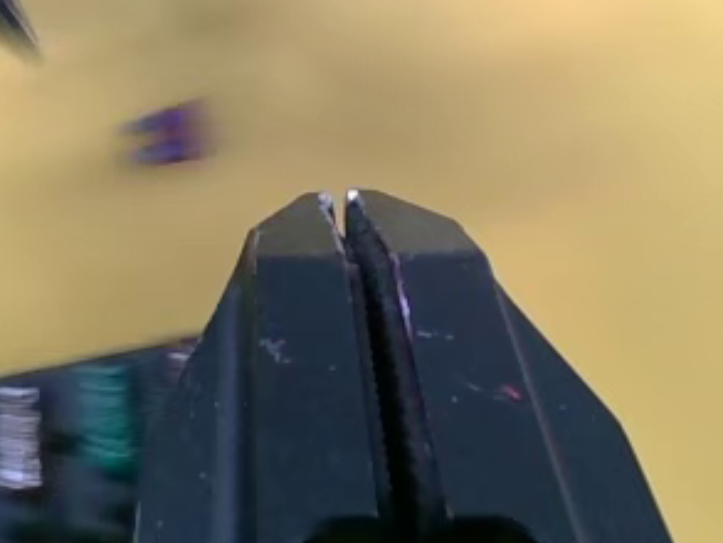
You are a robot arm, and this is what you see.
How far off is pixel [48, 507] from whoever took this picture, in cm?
Pixel [48, 507] sits about 17.4 cm away.
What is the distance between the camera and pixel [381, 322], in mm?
It's roughly 75 mm from the lens.
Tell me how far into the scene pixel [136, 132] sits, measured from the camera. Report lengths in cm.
Looks like 25.5 cm.
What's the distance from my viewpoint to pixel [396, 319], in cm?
7.3 cm, roughly.
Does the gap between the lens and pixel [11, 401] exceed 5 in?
yes
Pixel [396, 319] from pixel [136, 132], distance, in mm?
Looks like 197 mm.
